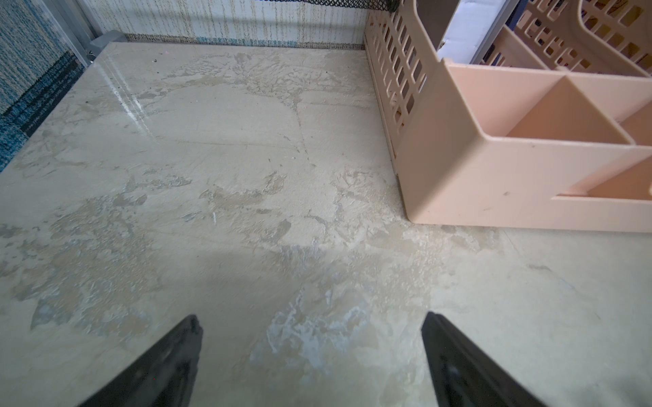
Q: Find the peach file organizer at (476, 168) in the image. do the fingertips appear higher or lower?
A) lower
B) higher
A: A) lower
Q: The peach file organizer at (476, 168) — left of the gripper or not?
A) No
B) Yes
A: A) No
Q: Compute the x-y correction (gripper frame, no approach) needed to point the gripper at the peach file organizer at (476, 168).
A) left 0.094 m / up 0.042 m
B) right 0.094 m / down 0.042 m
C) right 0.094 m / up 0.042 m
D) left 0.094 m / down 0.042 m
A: C) right 0.094 m / up 0.042 m
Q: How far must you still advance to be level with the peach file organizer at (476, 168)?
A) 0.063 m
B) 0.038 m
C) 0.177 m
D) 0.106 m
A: A) 0.063 m
